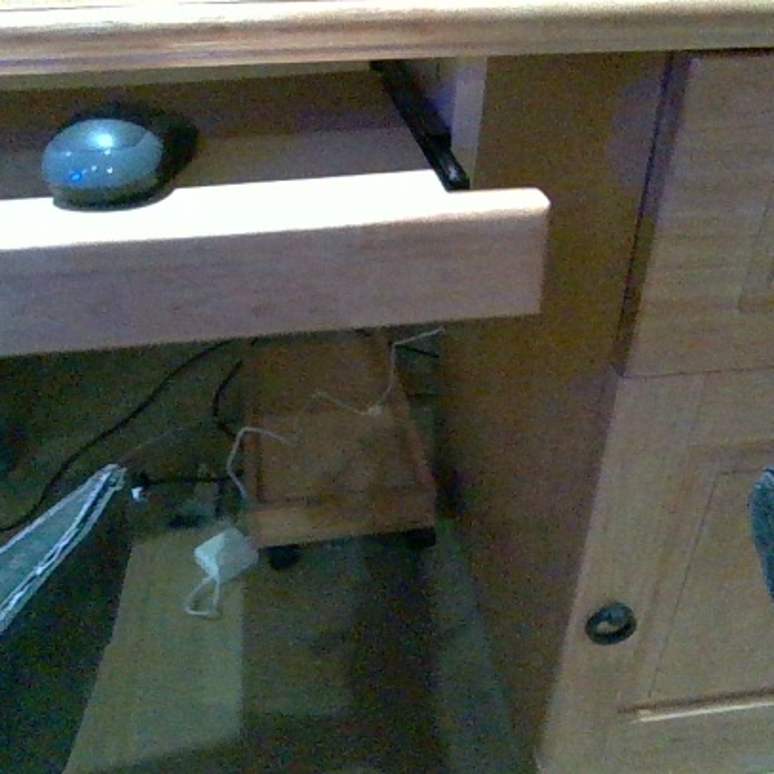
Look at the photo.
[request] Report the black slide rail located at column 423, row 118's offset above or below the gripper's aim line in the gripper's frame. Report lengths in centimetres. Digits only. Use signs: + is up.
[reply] -2.9
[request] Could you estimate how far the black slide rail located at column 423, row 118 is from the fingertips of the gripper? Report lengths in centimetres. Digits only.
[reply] 30.3
